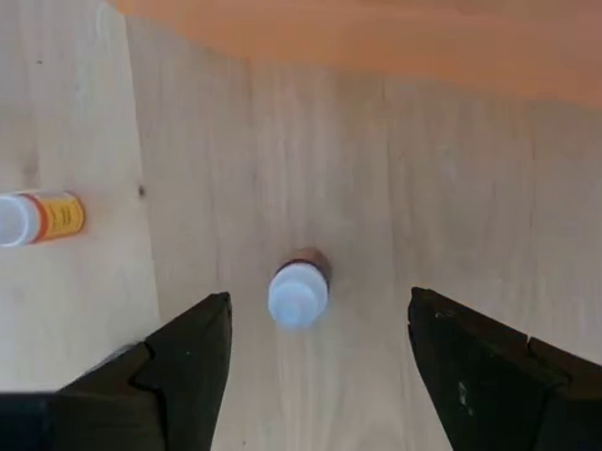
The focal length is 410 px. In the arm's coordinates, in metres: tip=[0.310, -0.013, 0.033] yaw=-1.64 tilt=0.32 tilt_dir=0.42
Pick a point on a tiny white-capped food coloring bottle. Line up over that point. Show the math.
Tiny white-capped food coloring bottle: at (297, 295)
Spot straight below the gripper: (318, 293)
Error right in the picture: about -0.006 m
Error up in the picture: about 0.000 m
Picture right, in the arm's axes = (cos(yaw), sin(yaw)) = (cos(-1.64), sin(-1.64)) = (-0.069, -0.998)
Picture up, in the arm's axes = (-sin(yaw), cos(yaw)) = (0.998, -0.069)
Move = error right * picture right + error up * picture up = -0.006 * (-0.069, -0.998) + 0.000 * (0.998, -0.069) = (0.000, 0.006) m
New position = tip + move = (0.310, -0.013) + (0.000, 0.006) = (0.310, -0.007) m
Distance to move = sqrt(0.000^2 + 0.006^2) = 0.006 m
Already lined up (within 0.02 m)? 0.006 < 0.02, so yes
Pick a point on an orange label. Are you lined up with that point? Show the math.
Orange label: at (62, 216)
Spot straight below the gripper: (318, 293)
Error right in the picture: about -0.099 m
Error up in the picture: about 0.021 m
Picture right, in the arm's axes = (cos(yaw), sin(yaw)) = (cos(-1.64), sin(-1.64)) = (-0.069, -0.998)
Picture up, in the arm's axes = (-sin(yaw), cos(yaw)) = (0.998, -0.069)
Move = error right * picture right + error up * picture up = -0.099 * (-0.069, -0.998) + 0.021 * (0.998, -0.069) = (0.028, 0.097) m
New position = tip + move = (0.310, -0.013) + (0.028, 0.097) = (0.338, 0.084) m
Distance to move = sqrt(0.028^2 + 0.097^2) = 0.101 m
Lined up (within 0.02 m)? 0.101 >= 0.02, so no
